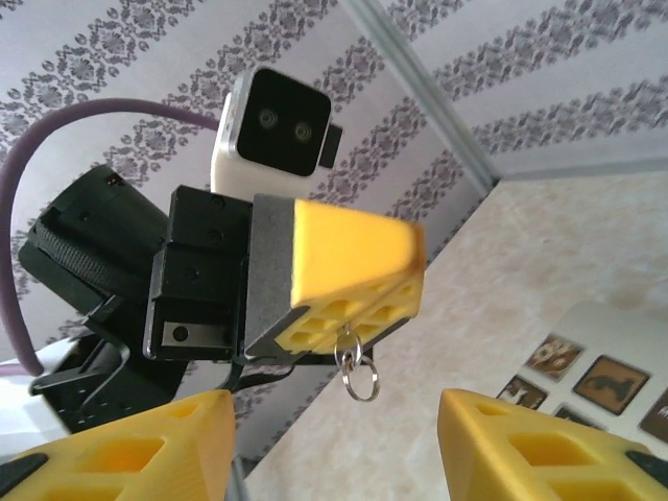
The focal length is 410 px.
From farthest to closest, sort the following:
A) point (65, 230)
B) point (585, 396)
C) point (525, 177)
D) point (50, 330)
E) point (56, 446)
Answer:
point (525, 177) → point (50, 330) → point (585, 396) → point (65, 230) → point (56, 446)

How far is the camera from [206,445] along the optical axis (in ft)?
0.245

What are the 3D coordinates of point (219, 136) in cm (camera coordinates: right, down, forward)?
(-5.4, -5.6, 19.3)

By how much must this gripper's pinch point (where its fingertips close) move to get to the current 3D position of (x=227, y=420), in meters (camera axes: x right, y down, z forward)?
(-0.024, 0.000, -0.005)

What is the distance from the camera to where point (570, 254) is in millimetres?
532

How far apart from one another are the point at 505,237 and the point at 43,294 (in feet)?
2.316

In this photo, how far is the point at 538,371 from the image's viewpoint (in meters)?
0.344

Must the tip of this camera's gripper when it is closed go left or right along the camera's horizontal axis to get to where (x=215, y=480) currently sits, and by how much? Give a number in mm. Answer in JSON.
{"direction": "left", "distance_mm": 24}

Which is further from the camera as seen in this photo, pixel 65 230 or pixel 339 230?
pixel 65 230

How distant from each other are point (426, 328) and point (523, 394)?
0.294 m

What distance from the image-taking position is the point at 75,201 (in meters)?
0.206

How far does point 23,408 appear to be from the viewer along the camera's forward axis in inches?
9.56

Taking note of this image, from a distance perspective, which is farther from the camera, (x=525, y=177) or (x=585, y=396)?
(x=525, y=177)

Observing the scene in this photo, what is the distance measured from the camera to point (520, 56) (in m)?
0.604

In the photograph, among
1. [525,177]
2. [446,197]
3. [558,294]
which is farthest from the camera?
[446,197]

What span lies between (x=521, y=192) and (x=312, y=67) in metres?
0.426

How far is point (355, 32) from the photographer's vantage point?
2.413 feet

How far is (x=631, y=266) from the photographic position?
0.456 m

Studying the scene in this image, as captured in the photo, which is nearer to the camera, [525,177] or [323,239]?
[323,239]

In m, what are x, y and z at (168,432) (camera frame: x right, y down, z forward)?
(-0.029, 0.031, 0.071)

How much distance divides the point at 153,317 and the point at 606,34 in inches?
23.70

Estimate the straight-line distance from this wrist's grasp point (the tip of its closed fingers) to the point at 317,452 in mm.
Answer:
564

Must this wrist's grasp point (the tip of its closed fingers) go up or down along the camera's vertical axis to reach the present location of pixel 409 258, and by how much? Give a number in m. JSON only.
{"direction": "up", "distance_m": 0.034}

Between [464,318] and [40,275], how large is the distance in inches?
20.03

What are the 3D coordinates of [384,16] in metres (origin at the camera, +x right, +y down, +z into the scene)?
(0.090, -0.425, 0.725)

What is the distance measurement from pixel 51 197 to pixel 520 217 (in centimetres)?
71.9

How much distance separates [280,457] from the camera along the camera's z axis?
2.130 ft
